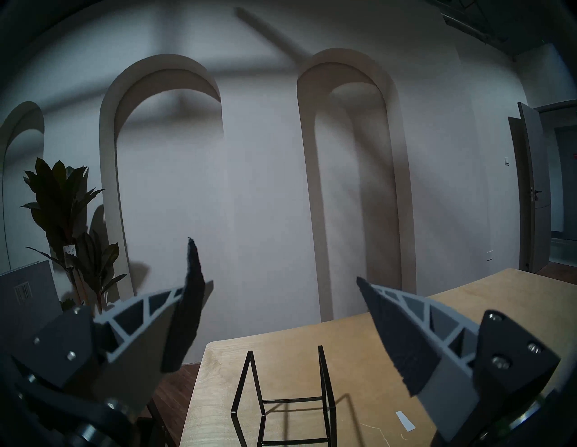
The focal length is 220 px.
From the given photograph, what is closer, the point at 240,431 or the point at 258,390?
the point at 240,431

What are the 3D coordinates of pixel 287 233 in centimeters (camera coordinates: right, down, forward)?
(1.6, 6.5, 141.9)

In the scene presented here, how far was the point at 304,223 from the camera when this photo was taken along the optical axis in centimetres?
143.4

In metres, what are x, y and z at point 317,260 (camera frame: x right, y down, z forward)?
(0.243, 0.285, 1.661)

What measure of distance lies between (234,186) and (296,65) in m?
0.92

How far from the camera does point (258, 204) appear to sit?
1380mm

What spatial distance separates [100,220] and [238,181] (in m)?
0.89

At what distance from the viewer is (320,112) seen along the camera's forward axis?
5.286 ft

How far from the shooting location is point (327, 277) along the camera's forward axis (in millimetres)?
1679

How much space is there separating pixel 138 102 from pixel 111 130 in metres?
0.27

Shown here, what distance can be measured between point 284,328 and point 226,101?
1.52m

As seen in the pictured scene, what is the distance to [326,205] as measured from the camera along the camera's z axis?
5.425 ft

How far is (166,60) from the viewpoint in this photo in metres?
1.29

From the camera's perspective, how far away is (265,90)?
134.9cm

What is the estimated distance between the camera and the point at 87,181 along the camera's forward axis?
3.895 ft

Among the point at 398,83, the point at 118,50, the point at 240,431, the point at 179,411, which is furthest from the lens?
the point at 398,83

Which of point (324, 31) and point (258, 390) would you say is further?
point (324, 31)

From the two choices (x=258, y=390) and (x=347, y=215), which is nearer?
(x=258, y=390)

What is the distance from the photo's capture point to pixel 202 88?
1.46 meters

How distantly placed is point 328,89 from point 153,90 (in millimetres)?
1303

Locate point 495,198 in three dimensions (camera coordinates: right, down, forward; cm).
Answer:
(225.7, -26.7, 199.3)

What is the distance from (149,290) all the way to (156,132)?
1.12 meters

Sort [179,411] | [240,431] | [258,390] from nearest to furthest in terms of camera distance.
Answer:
[240,431], [258,390], [179,411]
